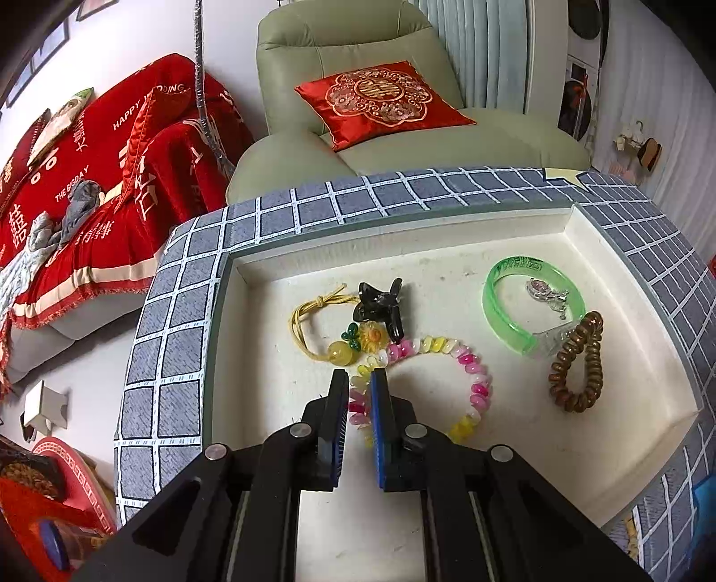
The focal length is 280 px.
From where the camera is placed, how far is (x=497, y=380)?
0.134 m

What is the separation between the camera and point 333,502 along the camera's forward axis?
0.106m

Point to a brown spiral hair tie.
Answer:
(577, 358)

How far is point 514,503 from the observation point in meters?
0.046

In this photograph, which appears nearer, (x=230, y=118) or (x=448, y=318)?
(x=448, y=318)

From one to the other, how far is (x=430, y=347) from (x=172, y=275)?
23.2cm

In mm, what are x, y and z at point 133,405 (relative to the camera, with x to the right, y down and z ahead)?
(-161, 70, 136)

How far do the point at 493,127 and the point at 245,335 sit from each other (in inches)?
32.62

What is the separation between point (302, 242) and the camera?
0.176m

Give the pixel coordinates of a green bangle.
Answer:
(492, 309)

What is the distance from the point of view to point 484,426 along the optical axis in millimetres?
120

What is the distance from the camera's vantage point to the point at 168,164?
0.473 metres

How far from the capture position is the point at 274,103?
2.439 feet

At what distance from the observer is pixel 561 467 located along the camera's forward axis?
98 mm

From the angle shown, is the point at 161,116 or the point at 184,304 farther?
the point at 161,116

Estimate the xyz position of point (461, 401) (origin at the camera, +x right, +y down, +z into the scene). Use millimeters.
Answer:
(51, 49, 129)

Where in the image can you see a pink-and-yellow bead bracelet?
(478,385)

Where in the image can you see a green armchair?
[358,45]

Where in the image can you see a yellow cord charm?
(303, 310)

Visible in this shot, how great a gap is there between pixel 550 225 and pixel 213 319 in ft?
0.879

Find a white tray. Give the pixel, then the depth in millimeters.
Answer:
(402, 514), 100 millimeters

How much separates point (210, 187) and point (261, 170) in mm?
195
